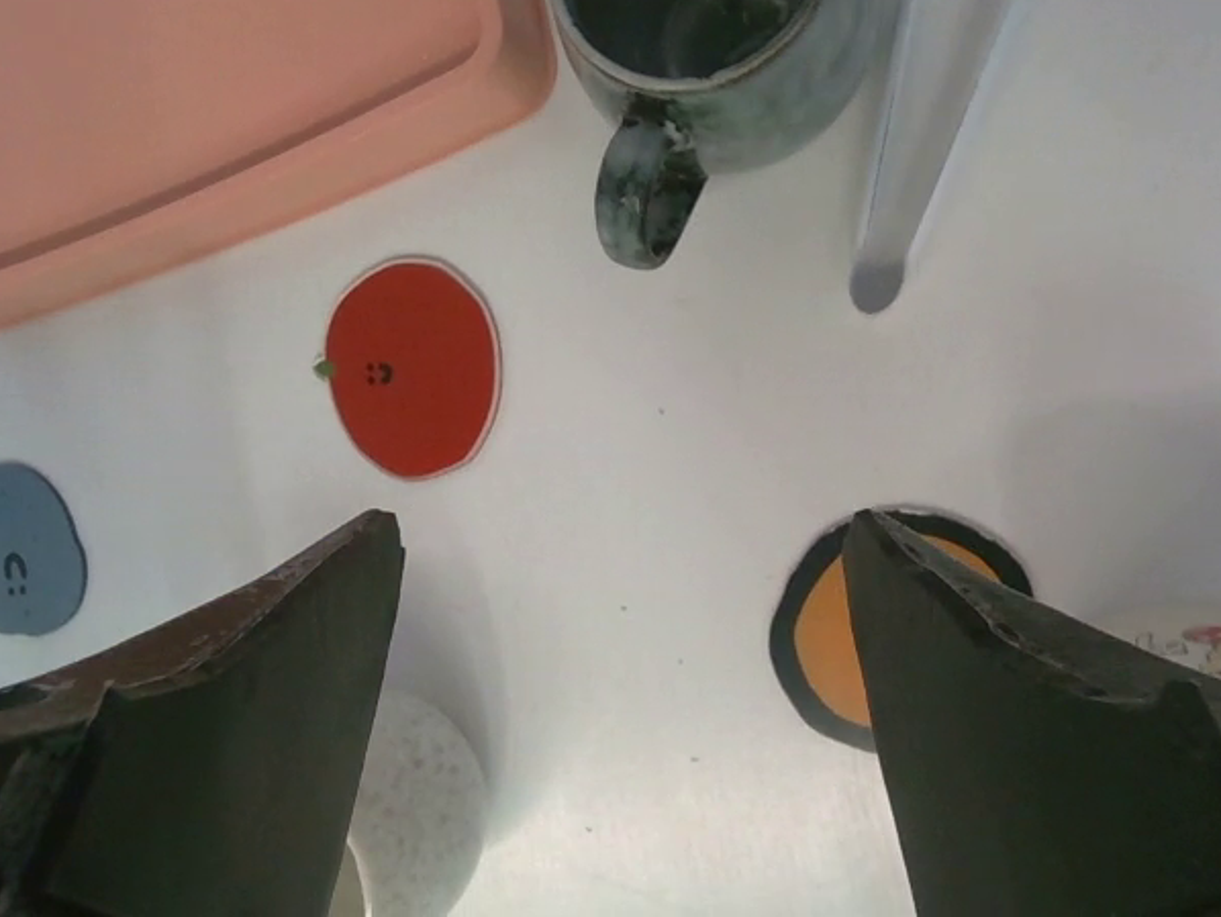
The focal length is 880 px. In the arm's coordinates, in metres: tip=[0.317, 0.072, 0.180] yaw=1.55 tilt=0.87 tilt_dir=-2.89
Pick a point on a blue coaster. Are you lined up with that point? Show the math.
Blue coaster: at (17, 550)
Going straight down, the gripper lands at: (773, 446)
Offset right in the picture ≈ -0.364 m
Offset up in the picture ≈ -0.062 m
Picture right, in the arm's axes = (cos(yaw), sin(yaw)) = (cos(1.55), sin(1.55)) = (0.021, 1.000)
Picture up, in the arm's axes = (-sin(yaw), cos(yaw)) = (-1.000, 0.021)
Move = offset right · picture right + offset up · picture up = -0.364 · (0.021, 1.000) + (-0.062) · (-1.000, 0.021) = (0.054, -0.365) m
New position = tip + move = (0.317, 0.072) + (0.054, -0.365) = (0.371, -0.293) m
Length of the move = √(0.054² + (-0.365)²) = 0.369 m
Lined up (within 0.02 m)? 0.369 ≥ 0.02, so no
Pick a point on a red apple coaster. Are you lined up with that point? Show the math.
Red apple coaster: at (413, 344)
Going straight down, the gripper lands at: (773, 446)
Offset right in the picture ≈ -0.145 m
Offset up in the picture ≈ 0.037 m
Picture right, in the arm's axes = (cos(yaw), sin(yaw)) = (cos(1.55), sin(1.55)) = (0.021, 1.000)
Picture up, in the arm's axes = (-sin(yaw), cos(yaw)) = (-1.000, 0.021)
Move = offset right · picture right + offset up · picture up = -0.145 · (0.021, 1.000) + 0.037 · (-1.000, 0.021) = (-0.040, -0.144) m
New position = tip + move = (0.317, 0.072) + (-0.040, -0.144) = (0.277, -0.072) m
Length of the move = √((-0.040)² + (-0.144)²) = 0.149 m
Lined up (within 0.02 m)? 0.149 ≥ 0.02, so no
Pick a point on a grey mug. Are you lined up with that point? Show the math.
Grey mug: at (719, 27)
Going straight down, the gripper lands at: (773, 446)
Offset right in the picture ≈ -0.020 m
Offset up in the picture ≈ 0.147 m
Picture right, in the arm's axes = (cos(yaw), sin(yaw)) = (cos(1.55), sin(1.55)) = (0.021, 1.000)
Picture up, in the arm's axes = (-sin(yaw), cos(yaw)) = (-1.000, 0.021)
Move = offset right · picture right + offset up · picture up = -0.020 · (0.021, 1.000) + 0.147 · (-1.000, 0.021) = (-0.147, -0.017) m
New position = tip + move = (0.317, 0.072) + (-0.147, -0.017) = (0.170, 0.055) m
Length of the move = √((-0.147)² + (-0.017)²) = 0.148 m
Lined up (within 0.02 m)? 0.148 ≥ 0.02, so no
